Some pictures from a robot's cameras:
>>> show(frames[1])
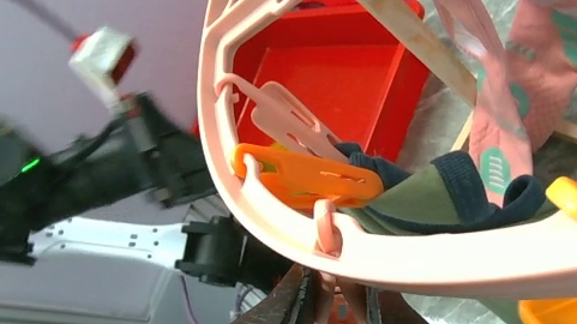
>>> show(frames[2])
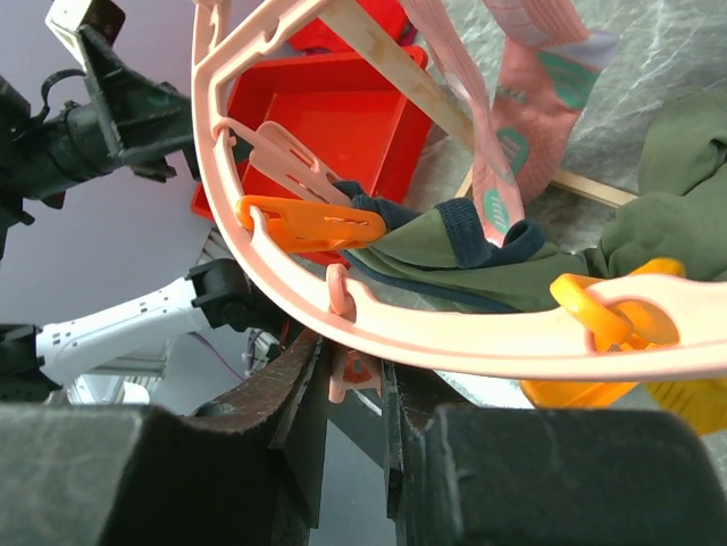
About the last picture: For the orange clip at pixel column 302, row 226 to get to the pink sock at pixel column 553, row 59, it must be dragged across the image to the right.
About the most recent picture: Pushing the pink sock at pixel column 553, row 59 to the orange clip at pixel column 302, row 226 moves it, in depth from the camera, closer
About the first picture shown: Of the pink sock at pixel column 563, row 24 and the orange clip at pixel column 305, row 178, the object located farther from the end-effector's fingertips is the pink sock.
